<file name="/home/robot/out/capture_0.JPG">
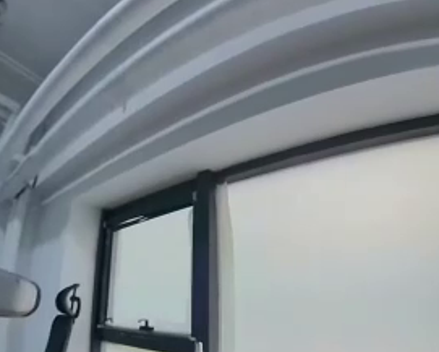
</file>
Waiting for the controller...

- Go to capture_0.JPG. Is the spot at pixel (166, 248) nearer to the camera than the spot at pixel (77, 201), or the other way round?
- the spot at pixel (166, 248)
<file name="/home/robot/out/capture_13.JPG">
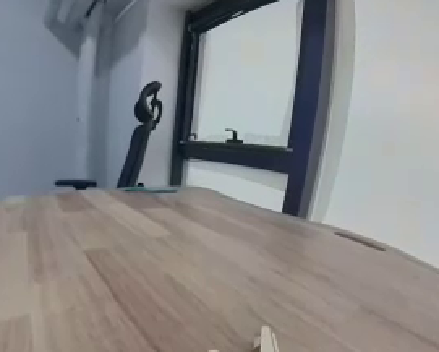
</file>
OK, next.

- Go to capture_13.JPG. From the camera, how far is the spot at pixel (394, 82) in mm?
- approximately 774 millimeters
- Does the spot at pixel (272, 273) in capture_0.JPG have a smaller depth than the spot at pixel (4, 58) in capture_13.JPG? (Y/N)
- Y
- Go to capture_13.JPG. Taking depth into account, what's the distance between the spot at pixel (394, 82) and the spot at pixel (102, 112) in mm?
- approximately 1899 millimeters
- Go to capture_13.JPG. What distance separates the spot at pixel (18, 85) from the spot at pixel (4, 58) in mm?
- approximately 252 millimeters
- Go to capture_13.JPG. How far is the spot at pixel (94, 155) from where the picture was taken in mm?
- approximately 1856 millimeters
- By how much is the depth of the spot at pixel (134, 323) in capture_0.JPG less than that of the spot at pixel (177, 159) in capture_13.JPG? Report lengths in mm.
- 417 millimeters
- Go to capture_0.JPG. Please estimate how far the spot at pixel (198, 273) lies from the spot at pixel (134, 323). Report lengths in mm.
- approximately 590 millimeters
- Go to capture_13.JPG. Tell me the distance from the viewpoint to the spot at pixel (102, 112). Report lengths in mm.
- approximately 1896 millimeters
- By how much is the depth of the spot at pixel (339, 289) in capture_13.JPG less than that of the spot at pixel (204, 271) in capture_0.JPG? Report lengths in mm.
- 784 millimeters
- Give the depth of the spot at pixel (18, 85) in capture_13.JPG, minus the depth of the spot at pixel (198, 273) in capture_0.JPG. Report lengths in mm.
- 568 millimeters
